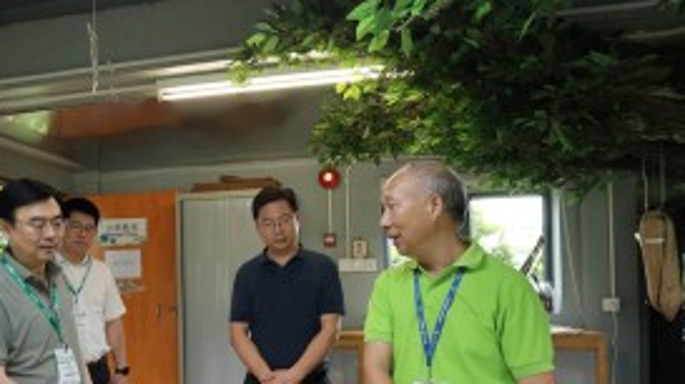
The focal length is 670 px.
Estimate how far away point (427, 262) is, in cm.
157.6
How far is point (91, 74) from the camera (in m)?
2.780
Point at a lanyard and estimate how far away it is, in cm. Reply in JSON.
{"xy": [440, 320], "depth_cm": 150.5}
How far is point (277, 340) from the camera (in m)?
2.472
